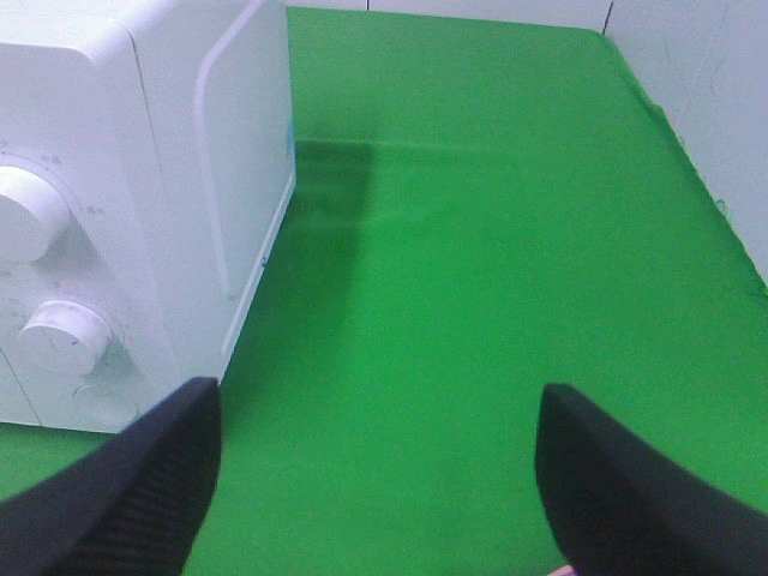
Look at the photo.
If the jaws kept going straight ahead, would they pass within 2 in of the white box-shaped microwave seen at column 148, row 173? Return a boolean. false
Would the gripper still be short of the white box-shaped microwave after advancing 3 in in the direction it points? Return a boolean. true
